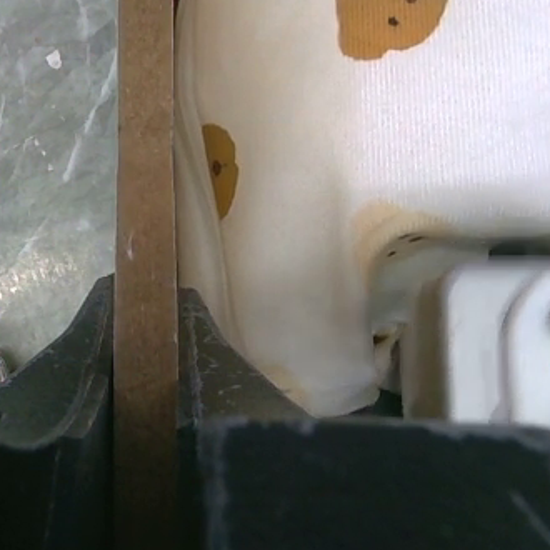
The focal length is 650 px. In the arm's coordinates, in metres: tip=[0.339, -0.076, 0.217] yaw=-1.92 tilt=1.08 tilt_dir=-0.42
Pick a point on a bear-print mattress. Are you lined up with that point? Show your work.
Bear-print mattress: pixel (449, 24)
Going straight down, the gripper lands at: (160, 298)
Gap right in the picture ≈ 0.084 m
Gap up in the picture ≈ 0.084 m
Picture right, in the arm's axes = (cos(yaw), sin(yaw)) = (cos(-1.92), sin(-1.92)) = (-0.342, -0.940)
Picture up, in the arm's axes = (-sin(yaw), cos(yaw)) = (0.940, -0.342)
Move = gap right * picture right + gap up * picture up = 0.084 * (-0.342, -0.940) + 0.084 * (0.940, -0.342) = (0.050, -0.108) m
Target = tip + move = (0.339, -0.076) + (0.050, -0.108) = (0.389, -0.184) m
Distance to move = sqrt(0.050^2 + (-0.108)^2) = 0.119 m
Lined up (within 0.02 m)? 0.119 >= 0.02, so no
